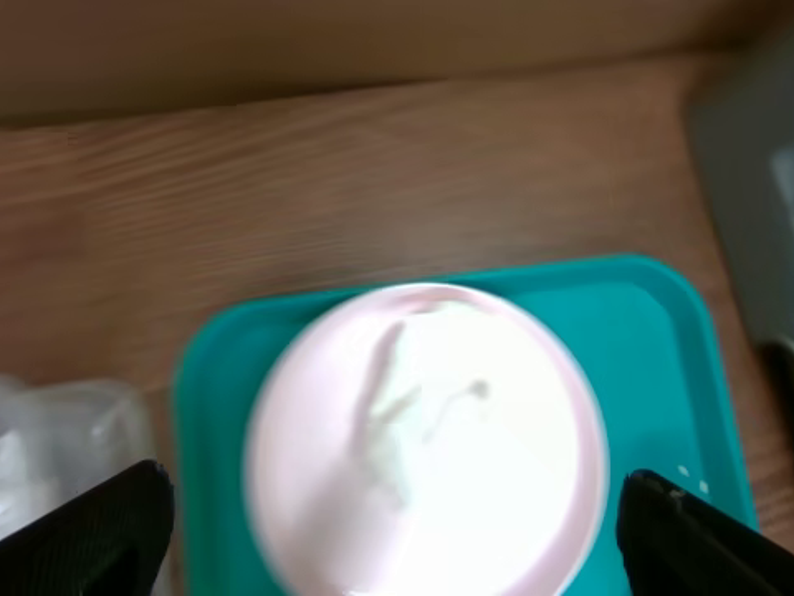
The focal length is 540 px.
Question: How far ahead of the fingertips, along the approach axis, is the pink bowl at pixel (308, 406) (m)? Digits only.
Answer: 0.165

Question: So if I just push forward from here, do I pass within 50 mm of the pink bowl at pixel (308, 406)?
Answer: nope

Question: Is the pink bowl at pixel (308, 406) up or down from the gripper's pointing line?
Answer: down

